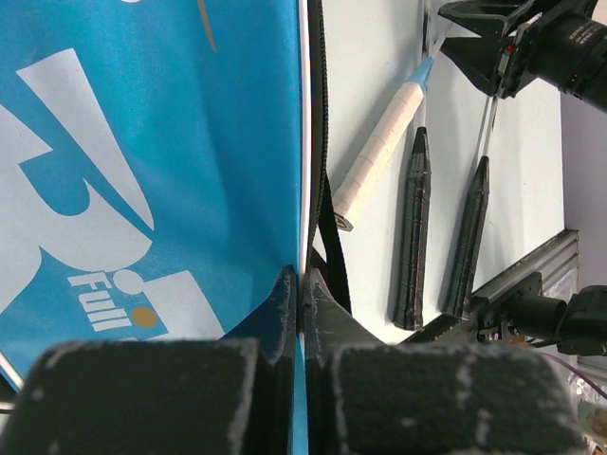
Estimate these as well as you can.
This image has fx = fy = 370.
* **closer to viewer the point at (517, 38) vs the point at (125, 284):** the point at (125, 284)
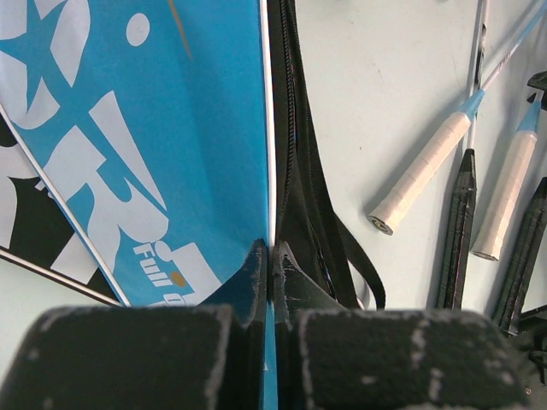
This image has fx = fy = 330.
* **closer to viewer the point at (40, 114) vs the point at (202, 22):** the point at (202, 22)
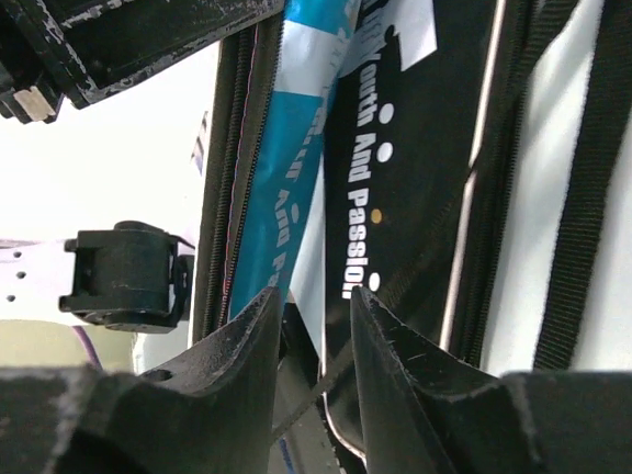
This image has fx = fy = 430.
* **closer to viewer the point at (11, 13) vs the point at (322, 283):** the point at (11, 13)
